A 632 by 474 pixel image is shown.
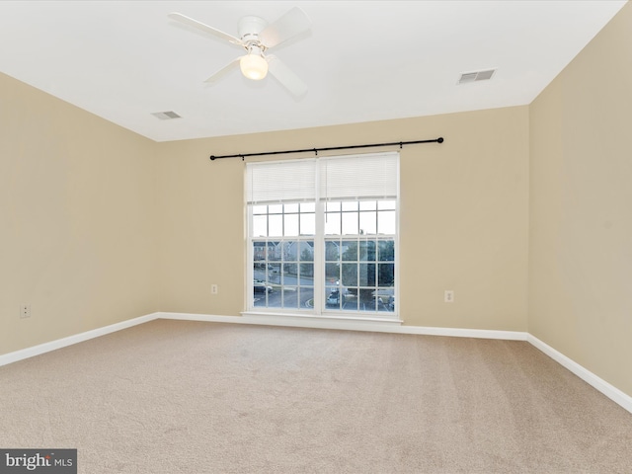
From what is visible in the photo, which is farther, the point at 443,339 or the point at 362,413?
the point at 443,339

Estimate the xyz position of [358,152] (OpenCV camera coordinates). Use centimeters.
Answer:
(55, -108, 414)

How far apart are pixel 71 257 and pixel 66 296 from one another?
0.43 meters

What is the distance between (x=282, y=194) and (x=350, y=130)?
4.00 ft

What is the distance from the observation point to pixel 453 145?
12.6 ft

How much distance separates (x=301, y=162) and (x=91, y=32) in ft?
8.32

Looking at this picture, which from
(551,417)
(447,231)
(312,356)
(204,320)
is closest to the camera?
(551,417)

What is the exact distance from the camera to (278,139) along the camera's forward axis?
174 inches

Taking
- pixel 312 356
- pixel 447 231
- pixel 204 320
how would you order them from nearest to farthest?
1. pixel 312 356
2. pixel 447 231
3. pixel 204 320

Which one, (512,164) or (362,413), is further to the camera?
(512,164)

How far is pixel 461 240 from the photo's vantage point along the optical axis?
383 centimetres

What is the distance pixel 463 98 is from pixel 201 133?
3385 millimetres

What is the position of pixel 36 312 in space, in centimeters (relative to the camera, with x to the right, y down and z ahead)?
(-278, 75, 321)

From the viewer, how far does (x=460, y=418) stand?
79.4 inches

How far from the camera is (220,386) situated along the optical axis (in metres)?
2.49

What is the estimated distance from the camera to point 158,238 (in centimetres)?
483

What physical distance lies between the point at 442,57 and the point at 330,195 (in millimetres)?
2018

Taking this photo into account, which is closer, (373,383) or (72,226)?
(373,383)

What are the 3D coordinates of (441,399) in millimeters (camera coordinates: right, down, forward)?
(882, 1138, 2262)

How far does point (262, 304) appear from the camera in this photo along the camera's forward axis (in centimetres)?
459

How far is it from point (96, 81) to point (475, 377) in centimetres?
433

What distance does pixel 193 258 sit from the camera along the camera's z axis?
4.72 metres

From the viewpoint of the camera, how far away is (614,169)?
2.26m
